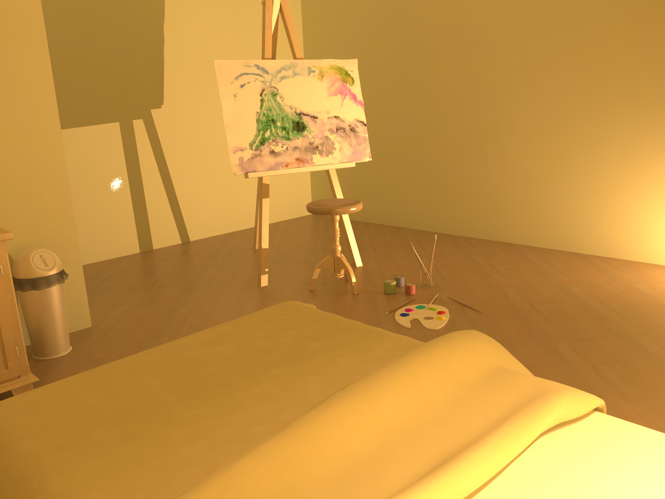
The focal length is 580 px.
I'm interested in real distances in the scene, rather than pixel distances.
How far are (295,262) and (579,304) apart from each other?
6.61 feet

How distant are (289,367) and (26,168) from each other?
6.56 ft

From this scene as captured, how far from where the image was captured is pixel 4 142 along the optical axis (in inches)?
109

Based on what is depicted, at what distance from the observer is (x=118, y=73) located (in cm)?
451

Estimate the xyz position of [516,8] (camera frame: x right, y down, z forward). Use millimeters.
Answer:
(1339, -1754, 4188)

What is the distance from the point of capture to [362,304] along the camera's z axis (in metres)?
3.36

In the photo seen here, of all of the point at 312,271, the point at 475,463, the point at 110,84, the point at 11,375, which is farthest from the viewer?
the point at 110,84

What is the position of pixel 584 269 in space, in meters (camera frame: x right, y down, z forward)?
(1.67, 0.14, 3.82)

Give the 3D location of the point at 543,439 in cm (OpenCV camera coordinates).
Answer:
(48, 43, 130)

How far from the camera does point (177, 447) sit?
1.26 m

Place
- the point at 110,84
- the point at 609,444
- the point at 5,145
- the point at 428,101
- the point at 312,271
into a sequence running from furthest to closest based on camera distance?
the point at 428,101, the point at 110,84, the point at 312,271, the point at 5,145, the point at 609,444

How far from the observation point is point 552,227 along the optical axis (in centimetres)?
434

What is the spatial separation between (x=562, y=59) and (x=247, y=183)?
2.95 meters

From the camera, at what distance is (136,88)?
15.2ft

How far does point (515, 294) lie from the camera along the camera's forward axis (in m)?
3.41

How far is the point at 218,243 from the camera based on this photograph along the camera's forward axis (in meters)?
5.06

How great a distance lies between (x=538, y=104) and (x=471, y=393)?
333 cm

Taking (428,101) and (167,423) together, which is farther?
(428,101)

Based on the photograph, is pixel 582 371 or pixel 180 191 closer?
pixel 582 371

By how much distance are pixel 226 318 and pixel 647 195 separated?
9.34 ft

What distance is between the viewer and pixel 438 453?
47.4 inches

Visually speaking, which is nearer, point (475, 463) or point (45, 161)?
point (475, 463)

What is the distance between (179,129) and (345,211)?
2.23 m
